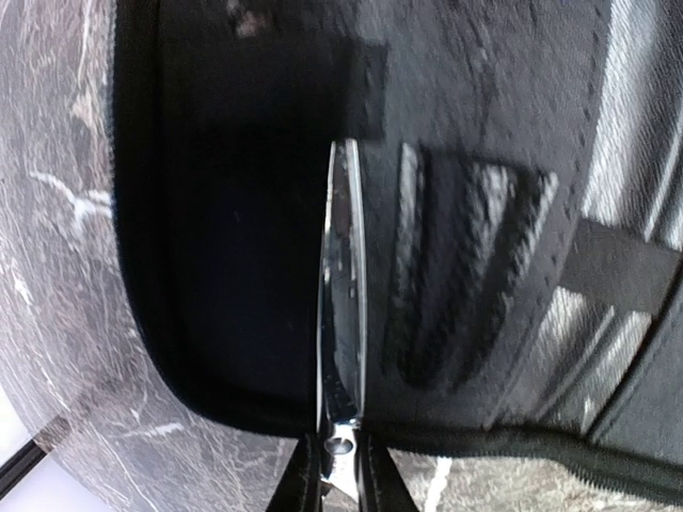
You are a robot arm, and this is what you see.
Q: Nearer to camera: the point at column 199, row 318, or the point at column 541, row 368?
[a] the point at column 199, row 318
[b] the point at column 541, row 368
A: b
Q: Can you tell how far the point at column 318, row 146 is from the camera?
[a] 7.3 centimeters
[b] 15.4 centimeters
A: a
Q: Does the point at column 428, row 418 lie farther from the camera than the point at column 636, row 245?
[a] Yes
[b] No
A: a
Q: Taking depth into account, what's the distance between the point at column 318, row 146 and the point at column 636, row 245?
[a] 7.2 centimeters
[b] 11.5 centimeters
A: a
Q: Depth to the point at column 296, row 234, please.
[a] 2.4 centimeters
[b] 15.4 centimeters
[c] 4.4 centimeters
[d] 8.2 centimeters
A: d
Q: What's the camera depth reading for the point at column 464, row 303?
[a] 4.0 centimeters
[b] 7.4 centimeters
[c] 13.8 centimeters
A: b
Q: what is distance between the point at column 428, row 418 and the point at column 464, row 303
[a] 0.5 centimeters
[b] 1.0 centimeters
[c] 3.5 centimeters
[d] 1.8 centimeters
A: c
